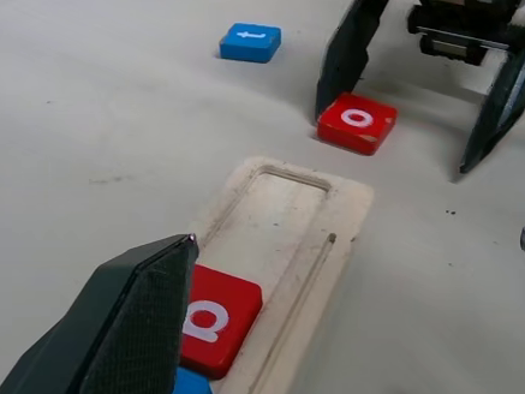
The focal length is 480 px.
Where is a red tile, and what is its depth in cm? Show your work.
Position in the image: (227, 302)
Edge pixels: (199, 373), (232, 276)
Size in the image = √((232 − 199)² + (373 − 276)²) = 102 px
True size ≈ 3.3 cm
Depth = focal length × true size ÷ size in the image = 480 × 3.3 ÷ 102 = 15.5 cm
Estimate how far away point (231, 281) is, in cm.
15.4
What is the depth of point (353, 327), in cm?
15.4
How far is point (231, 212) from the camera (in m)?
0.188
